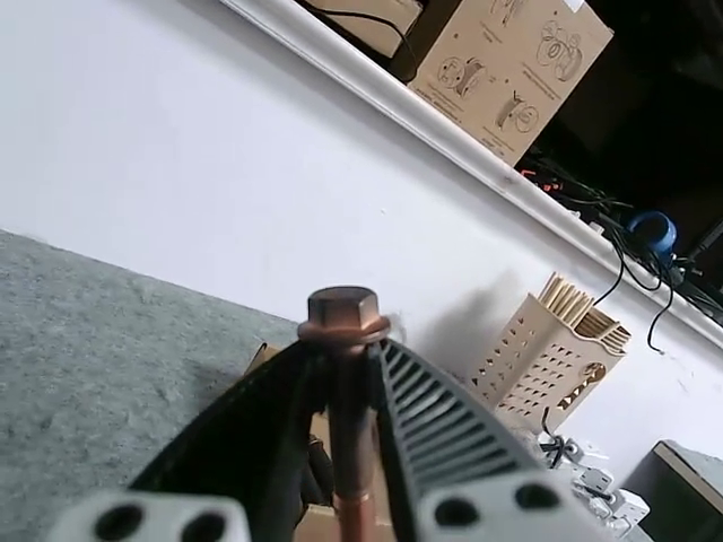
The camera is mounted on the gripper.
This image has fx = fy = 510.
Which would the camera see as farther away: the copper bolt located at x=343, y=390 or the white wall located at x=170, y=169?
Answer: white wall
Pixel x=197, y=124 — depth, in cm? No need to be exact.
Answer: 42
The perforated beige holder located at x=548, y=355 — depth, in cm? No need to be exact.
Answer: 56
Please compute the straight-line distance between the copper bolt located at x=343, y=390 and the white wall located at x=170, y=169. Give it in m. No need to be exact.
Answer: 0.37
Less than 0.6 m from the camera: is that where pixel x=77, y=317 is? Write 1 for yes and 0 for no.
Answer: 1
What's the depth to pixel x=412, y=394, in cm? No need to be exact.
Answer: 11
